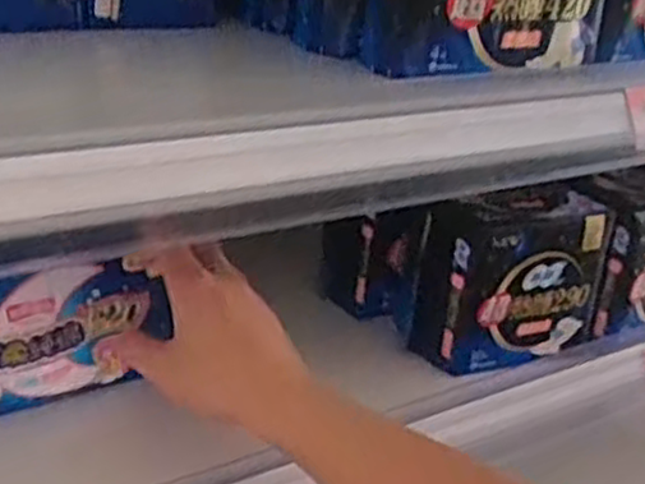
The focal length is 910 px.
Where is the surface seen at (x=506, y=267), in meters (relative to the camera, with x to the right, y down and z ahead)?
(0.118, 0.016, 0.582)

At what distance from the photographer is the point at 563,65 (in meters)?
0.550

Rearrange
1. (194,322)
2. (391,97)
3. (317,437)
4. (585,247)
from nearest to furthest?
(317,437) < (194,322) < (391,97) < (585,247)

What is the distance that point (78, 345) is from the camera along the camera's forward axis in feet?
1.762

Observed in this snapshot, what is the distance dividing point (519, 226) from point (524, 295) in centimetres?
5.4

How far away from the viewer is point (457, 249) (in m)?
0.581

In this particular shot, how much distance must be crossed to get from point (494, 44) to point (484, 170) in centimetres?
11.0

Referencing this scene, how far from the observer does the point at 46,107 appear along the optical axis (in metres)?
0.543

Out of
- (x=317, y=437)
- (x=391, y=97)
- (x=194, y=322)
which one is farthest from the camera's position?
(x=391, y=97)

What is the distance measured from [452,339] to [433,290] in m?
0.035

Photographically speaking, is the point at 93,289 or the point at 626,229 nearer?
the point at 93,289

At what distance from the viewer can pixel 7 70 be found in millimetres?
527

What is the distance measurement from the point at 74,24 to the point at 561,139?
301 mm

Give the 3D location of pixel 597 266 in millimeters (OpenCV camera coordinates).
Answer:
(189, 17, 622)

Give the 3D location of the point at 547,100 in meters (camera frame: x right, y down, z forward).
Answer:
(0.137, -0.086, 0.552)

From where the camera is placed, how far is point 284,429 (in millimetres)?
446

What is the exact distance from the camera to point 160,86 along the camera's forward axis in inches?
22.62

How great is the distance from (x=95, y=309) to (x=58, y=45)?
0.157m

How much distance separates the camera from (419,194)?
2.048 feet

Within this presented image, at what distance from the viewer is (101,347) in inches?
21.51

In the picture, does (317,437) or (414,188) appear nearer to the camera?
(317,437)

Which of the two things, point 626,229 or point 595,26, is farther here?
point 626,229

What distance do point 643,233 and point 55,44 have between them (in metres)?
0.405
